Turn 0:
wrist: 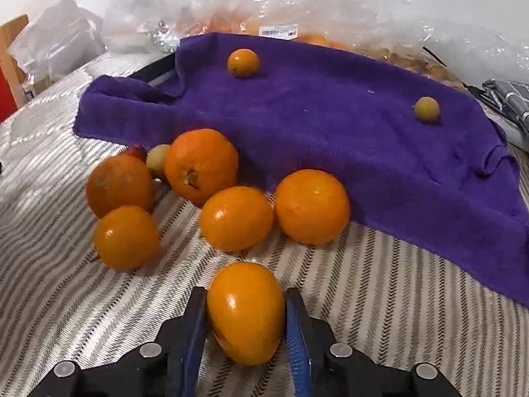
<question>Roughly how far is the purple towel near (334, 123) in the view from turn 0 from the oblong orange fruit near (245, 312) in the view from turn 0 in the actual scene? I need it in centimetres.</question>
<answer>About 17.7 cm</answer>
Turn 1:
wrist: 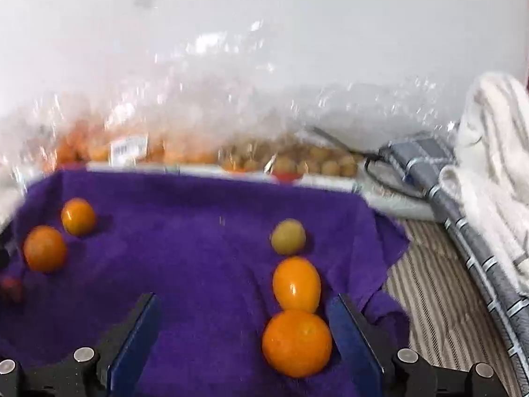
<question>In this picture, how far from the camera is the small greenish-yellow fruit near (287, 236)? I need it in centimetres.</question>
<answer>About 21.4 cm</answer>
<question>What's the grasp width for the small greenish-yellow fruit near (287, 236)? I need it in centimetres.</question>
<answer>About 2.7 cm</answer>
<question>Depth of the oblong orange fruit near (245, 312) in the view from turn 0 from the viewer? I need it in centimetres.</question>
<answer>About 9.8 cm</answer>
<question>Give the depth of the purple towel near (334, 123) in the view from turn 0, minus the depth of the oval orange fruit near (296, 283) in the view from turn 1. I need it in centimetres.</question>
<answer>4.4 cm</answer>
